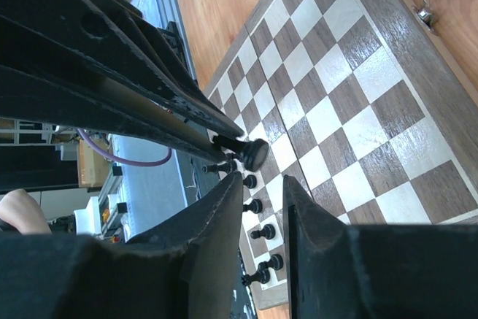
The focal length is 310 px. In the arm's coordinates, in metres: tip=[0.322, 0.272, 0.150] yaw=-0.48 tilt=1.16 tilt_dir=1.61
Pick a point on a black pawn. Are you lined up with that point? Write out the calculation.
Black pawn: pixel (265, 233)
Spot straight below the gripper: (383, 170)
Offset right in the picture ≈ -0.132 m
Offset up in the picture ≈ -0.067 m
Picture right, in the arm's axes = (cos(yaw), sin(yaw)) = (cos(-0.48), sin(-0.48)) = (0.887, -0.462)
Picture up, in the arm's axes = (-sin(yaw), cos(yaw)) = (0.462, 0.887)
Move = offset right × picture right + offset up × picture up = -0.132 × (0.887, -0.462) + (-0.067) × (0.462, 0.887) = (-0.148, 0.002) m
Goal = tip + move = (0.322, 0.272) + (-0.148, 0.002) = (0.174, 0.274) m
Distance to move = √((-0.148)² + 0.002²) = 0.148 m
Lined up (within 0.02 m)? 0.148 ≥ 0.02, so no
